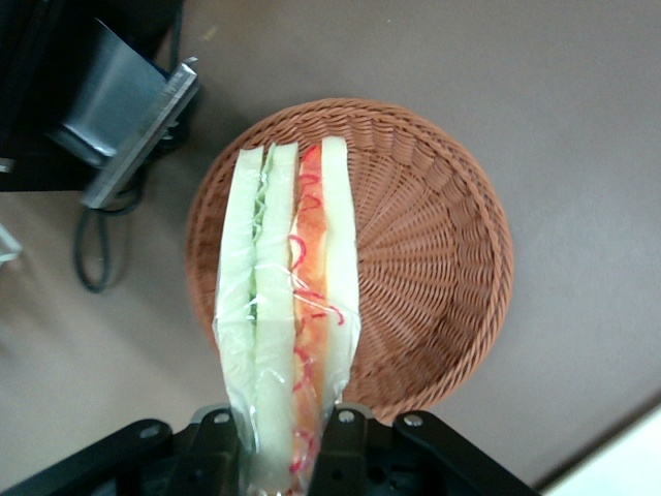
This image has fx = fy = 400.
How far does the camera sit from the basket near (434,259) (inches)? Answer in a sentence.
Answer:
The basket near (434,259) lies at roughly 14.8 inches from the camera.
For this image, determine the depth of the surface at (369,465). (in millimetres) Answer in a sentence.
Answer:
The surface at (369,465) appears at a camera distance of 103 millimetres.
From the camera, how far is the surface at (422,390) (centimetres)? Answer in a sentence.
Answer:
Along the camera's viewing axis, the surface at (422,390) is 35.9 centimetres out.
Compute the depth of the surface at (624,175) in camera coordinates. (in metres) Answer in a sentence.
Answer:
Seen from the camera, the surface at (624,175) lies at a depth of 0.348 metres.
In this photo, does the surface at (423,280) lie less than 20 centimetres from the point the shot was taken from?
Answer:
No.
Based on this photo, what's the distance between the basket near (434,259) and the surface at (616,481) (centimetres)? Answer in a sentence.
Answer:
In the real scene, the basket near (434,259) and the surface at (616,481) are separated by 28.1 centimetres, point to point.
